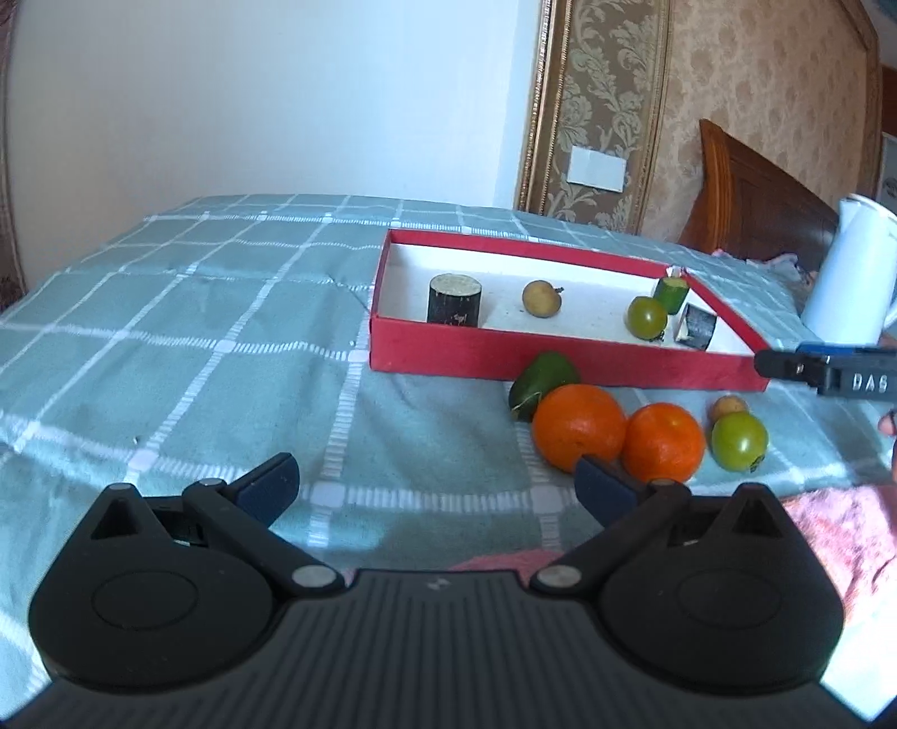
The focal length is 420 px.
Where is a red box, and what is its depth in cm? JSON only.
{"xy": [599, 287], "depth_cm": 39.8}
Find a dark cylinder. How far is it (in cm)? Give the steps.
Pixel: (453, 304)
Edges: (429, 297), (480, 301)
Size in pixels = √((480 − 429)² + (301 − 297)²) = 51 px
Real size ≈ 3.2 cm
Depth = focal length × real size ÷ size in pixels = 420 × 3.2 ÷ 51 = 26.4 cm
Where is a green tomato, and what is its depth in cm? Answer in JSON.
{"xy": [646, 314], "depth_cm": 30.0}
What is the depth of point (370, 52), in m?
0.698
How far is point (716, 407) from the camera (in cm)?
22.4
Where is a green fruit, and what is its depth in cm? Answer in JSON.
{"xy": [739, 439], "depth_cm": 18.0}
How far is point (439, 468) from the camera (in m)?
0.179
